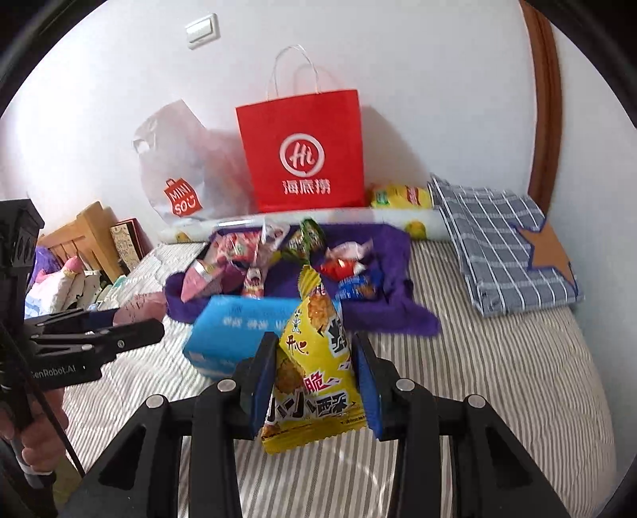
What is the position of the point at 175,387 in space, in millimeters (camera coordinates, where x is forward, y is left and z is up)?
(237, 167, -133)

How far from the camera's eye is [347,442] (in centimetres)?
18.3

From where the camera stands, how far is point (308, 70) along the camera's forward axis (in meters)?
0.38

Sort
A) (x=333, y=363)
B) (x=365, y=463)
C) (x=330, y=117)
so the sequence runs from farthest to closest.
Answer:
(x=330, y=117), (x=365, y=463), (x=333, y=363)

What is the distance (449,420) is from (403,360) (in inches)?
7.73

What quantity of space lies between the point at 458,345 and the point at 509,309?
95 millimetres

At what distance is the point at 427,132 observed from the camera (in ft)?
1.40

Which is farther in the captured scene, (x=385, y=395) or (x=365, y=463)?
(x=365, y=463)

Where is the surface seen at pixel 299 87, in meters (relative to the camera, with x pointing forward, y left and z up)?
(0.408, 0.033, 0.403)

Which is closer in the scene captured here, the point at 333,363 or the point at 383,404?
the point at 383,404

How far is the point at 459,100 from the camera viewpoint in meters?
0.35

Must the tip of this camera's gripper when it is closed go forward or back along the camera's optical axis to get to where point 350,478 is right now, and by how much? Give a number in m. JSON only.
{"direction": "forward", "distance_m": 0.025}

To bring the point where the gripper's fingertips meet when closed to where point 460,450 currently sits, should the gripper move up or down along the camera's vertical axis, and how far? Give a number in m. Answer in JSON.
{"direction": "down", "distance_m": 0.018}

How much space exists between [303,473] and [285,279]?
26.8 cm

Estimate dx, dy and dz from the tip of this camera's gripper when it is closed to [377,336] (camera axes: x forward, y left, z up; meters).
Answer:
(0.147, -0.073, -0.034)

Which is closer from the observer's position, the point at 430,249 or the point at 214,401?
the point at 214,401

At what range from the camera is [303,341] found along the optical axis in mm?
97

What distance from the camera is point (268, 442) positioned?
0.10 metres

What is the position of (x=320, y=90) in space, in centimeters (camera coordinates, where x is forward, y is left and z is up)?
(40.8, -1.1, 39.2)

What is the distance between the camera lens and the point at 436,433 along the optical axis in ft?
0.17

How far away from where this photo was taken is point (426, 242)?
41.9 cm

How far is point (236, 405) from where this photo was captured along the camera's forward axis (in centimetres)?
7.1

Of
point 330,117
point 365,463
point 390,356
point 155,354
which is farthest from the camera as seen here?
point 330,117

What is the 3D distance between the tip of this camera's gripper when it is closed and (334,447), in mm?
128

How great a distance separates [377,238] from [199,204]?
14.69 inches

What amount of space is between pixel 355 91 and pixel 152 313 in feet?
1.32

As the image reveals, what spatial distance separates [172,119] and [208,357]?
0.45 meters
